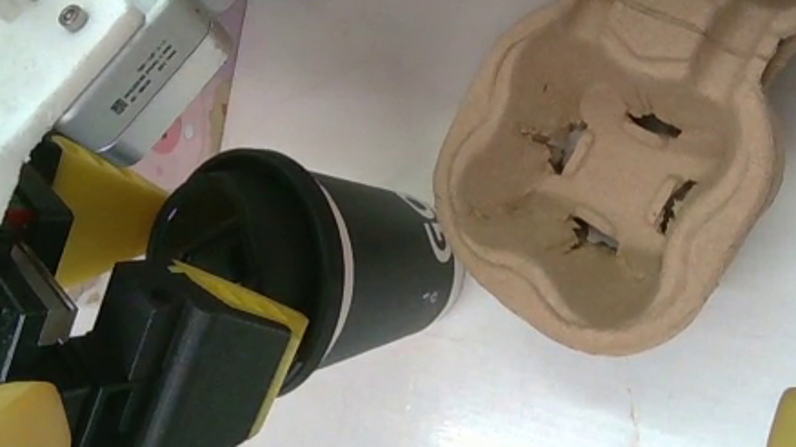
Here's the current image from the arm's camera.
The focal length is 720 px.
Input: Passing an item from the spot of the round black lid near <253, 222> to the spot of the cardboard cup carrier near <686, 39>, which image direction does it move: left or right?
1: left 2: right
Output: 2
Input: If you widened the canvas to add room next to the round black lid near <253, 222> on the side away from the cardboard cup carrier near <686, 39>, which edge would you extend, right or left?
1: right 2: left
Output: 2
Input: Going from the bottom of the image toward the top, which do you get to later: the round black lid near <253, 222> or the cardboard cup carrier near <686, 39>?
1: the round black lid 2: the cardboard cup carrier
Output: 2
